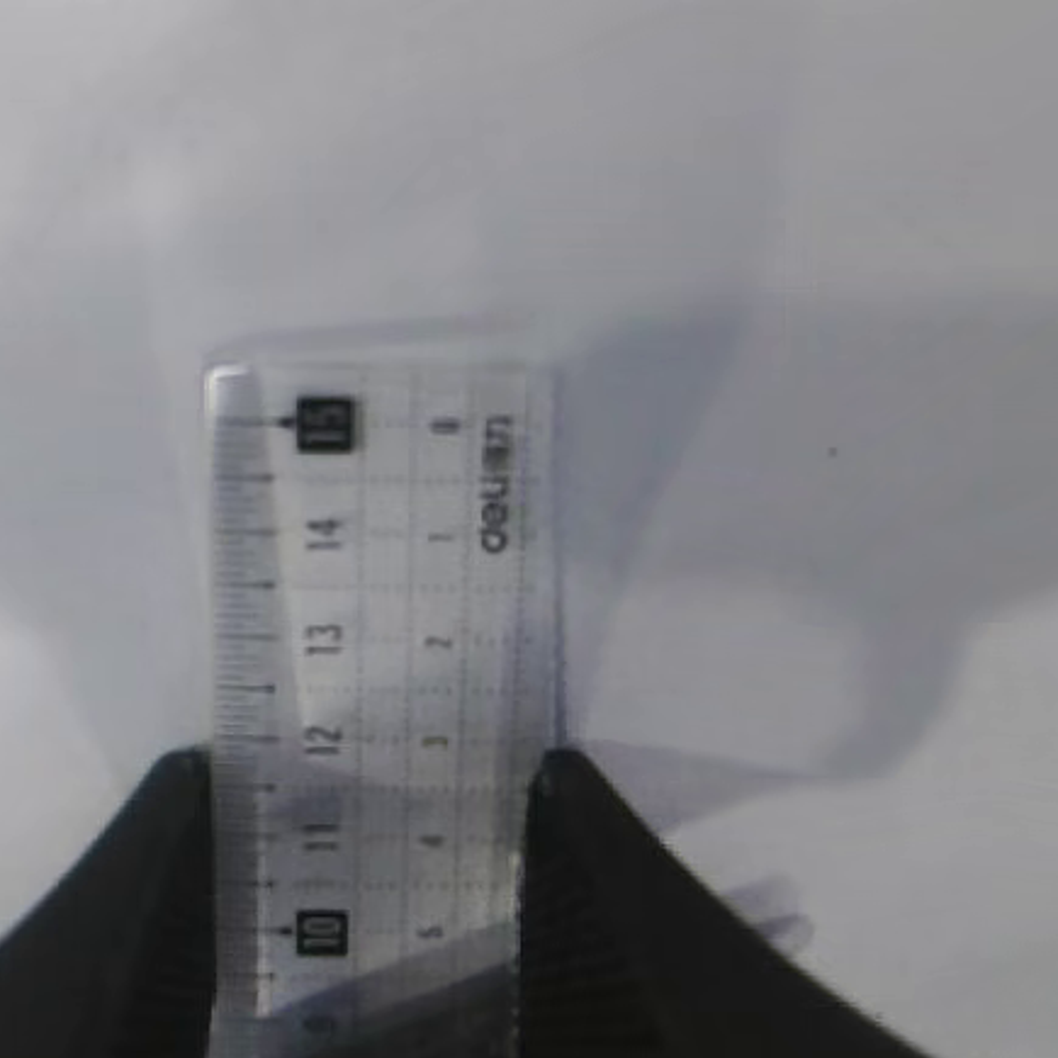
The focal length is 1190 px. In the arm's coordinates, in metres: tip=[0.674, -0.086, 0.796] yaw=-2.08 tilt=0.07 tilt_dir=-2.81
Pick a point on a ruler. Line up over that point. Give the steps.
Ruler: pixel (383, 533)
Going straight down, the gripper lands at: (363, 788)
Gap right in the picture ≈ 0.002 m
Gap up in the picture ≈ 0.027 m
Picture right, in the arm's axes = (cos(yaw), sin(yaw)) = (cos(-2.08), sin(-2.08)) = (-0.487, -0.873)
Picture up, in the arm's axes = (-sin(yaw), cos(yaw)) = (0.873, -0.487)
Move = gap right × picture right + gap up × picture up = 0.002 × (-0.487, -0.873) + 0.027 × (0.873, -0.487) = (0.023, -0.015) m
Target = tip + move = (0.674, -0.086) + (0.023, -0.015) = (0.697, -0.101) m
Length of the move = √(0.023² + (-0.015)²) = 0.027 m
Lined up to begin with (within 0.02 m)? 0.027 ≥ 0.02, so no
